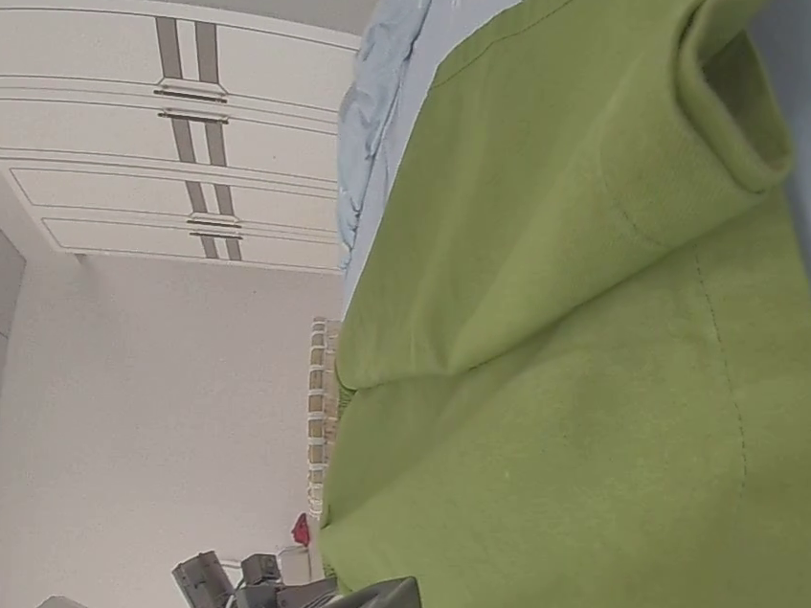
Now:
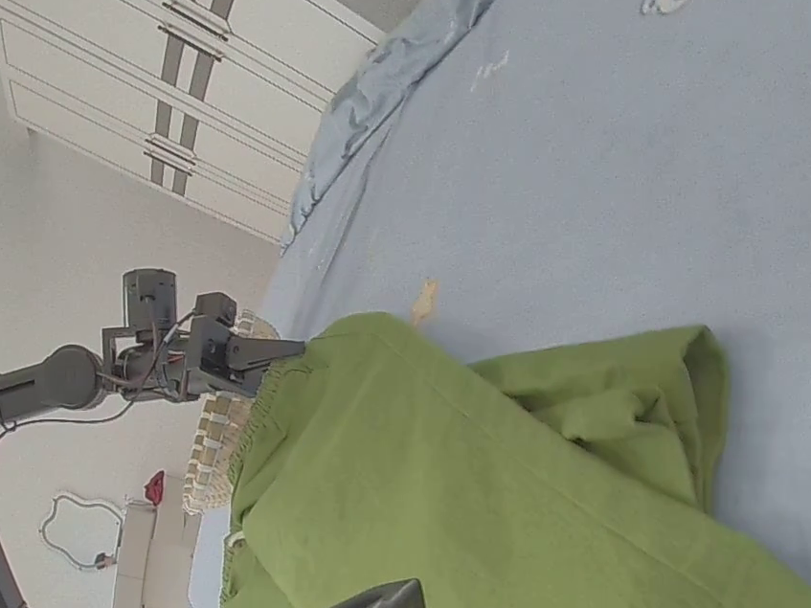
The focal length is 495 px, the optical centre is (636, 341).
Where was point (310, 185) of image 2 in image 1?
[348, 199]
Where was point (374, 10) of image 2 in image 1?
[349, 20]
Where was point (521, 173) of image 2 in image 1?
hidden
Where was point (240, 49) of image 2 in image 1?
[241, 104]
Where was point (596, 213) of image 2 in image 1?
hidden
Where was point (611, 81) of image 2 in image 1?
out of view
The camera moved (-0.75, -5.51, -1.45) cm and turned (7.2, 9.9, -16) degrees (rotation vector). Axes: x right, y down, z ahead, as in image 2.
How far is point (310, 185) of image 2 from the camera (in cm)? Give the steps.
In image 1: (348, 199)
Lens distortion: too large to triangulate
Depth by eye: about 96.3 cm
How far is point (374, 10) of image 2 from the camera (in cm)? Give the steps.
In image 1: (349, 20)
Lens distortion: too large to triangulate
Depth by eye: about 111.6 cm
